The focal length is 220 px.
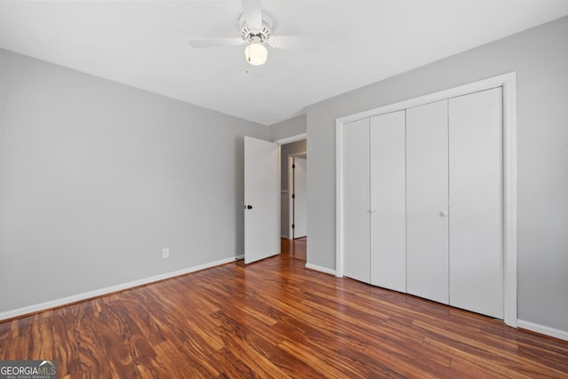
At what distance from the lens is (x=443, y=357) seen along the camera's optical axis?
1.48m

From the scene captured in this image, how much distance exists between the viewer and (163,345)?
1.62 metres

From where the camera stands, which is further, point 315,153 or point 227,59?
point 315,153

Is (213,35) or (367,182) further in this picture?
(367,182)

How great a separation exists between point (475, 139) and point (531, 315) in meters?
1.49

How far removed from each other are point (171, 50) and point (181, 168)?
4.95 ft

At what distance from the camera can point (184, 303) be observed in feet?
7.40

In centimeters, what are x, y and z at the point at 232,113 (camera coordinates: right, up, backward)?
(-84, 125, -361)

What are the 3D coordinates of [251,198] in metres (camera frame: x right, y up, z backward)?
(-0.53, -0.15, -3.62)

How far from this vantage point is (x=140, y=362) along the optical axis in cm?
146

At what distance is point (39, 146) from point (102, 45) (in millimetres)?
1146

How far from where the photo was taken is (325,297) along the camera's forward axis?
2.34m

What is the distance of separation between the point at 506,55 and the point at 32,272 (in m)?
4.65

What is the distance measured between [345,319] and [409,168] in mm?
1660

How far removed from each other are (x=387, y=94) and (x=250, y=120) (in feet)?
7.61

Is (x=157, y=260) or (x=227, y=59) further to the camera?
(x=157, y=260)

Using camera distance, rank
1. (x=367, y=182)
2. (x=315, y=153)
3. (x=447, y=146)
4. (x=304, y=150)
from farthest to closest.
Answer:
(x=304, y=150) → (x=315, y=153) → (x=367, y=182) → (x=447, y=146)

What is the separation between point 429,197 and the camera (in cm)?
224

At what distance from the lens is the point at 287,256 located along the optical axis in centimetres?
391

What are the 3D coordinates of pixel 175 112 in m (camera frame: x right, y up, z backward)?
(-1.50, 1.07, -3.03)

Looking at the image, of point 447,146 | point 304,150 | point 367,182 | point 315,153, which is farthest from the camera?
point 304,150

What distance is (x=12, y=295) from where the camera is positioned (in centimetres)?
196

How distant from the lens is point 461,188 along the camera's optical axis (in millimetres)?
2061
